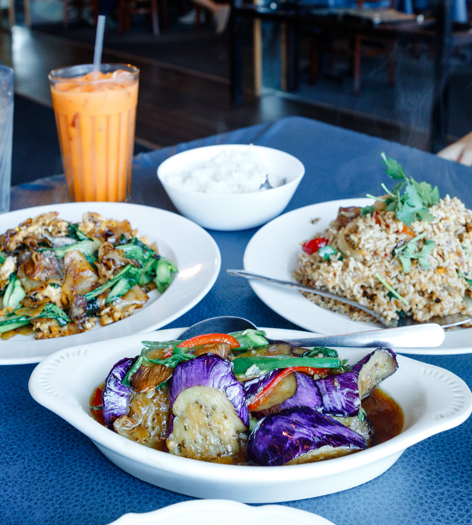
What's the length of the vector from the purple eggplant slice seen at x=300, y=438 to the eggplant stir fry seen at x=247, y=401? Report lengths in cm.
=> Approximately 4.4 cm
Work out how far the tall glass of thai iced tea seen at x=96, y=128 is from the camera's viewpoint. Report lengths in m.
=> Approximately 0.837 m
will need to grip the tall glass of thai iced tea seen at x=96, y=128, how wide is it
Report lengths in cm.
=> Approximately 8.2 cm
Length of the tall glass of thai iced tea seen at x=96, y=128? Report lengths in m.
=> Approximately 0.146 m
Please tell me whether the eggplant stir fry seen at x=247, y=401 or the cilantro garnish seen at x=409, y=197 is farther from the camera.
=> The cilantro garnish
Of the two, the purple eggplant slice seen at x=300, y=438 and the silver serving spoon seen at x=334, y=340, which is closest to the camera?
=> The purple eggplant slice
